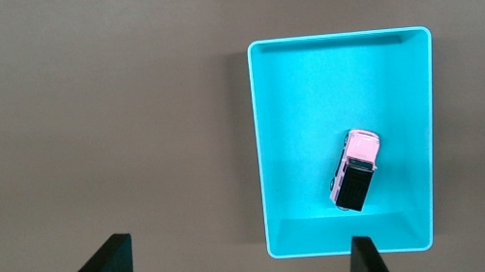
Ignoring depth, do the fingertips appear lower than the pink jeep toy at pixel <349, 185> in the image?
Yes.

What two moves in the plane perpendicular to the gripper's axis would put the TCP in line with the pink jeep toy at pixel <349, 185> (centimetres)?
Aligning the claw with the pink jeep toy at pixel <349, 185> in the gripper's own frame takes 13.7 cm right and 10.3 cm down.

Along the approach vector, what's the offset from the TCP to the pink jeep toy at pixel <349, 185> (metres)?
I'd say 0.397 m.

